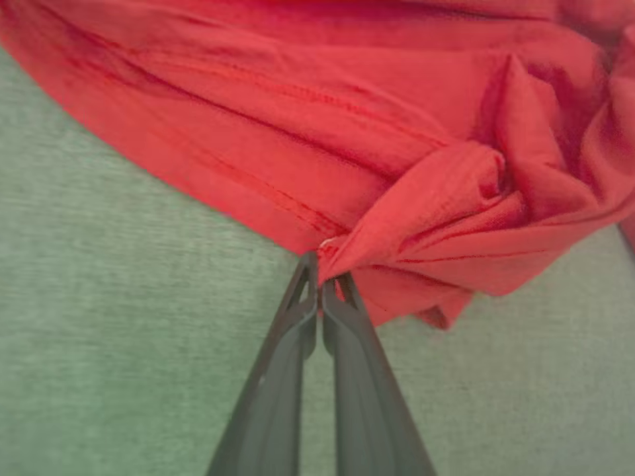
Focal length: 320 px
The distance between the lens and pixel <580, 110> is 17.4 centimetres.
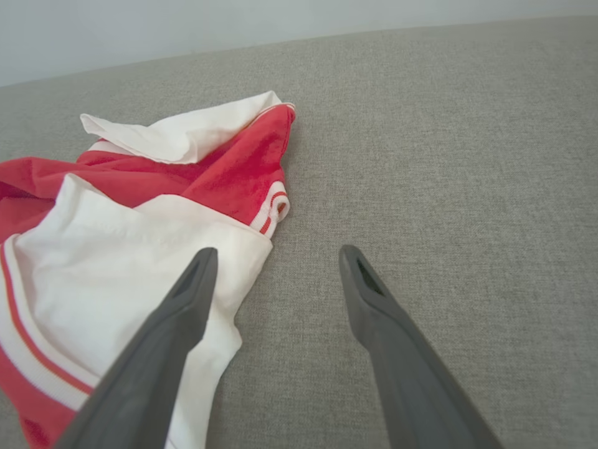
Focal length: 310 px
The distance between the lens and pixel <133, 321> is 13.4 centimetres.
